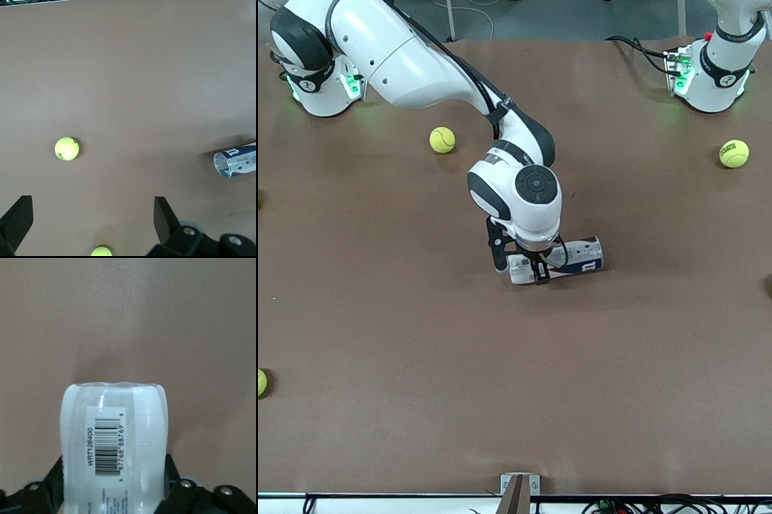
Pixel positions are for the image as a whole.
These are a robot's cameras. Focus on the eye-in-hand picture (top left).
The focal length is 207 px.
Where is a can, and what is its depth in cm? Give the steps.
Position in the image: (246, 160)
Edge pixels: (242, 145), (250, 172)
Span in the image = √((250 − 242)² + (172 − 145)²) = 28 px
Actual span ≈ 7.4 cm
Depth = focal length × actual span ÷ span in the image = 207 × 7.4 ÷ 28 = 54.7 cm
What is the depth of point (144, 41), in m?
0.61
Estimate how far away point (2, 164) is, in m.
0.65
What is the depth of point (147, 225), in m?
0.65
